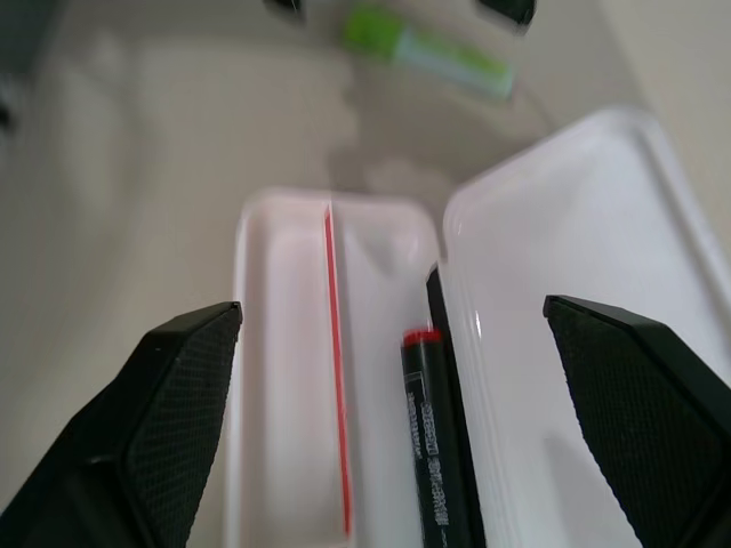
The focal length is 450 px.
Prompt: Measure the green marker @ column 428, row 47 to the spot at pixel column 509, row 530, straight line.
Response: 26.5 cm

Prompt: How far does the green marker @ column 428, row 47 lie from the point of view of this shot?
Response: 28.2 cm, roughly.

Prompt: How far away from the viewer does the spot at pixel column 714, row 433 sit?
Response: Approximately 5.8 cm.

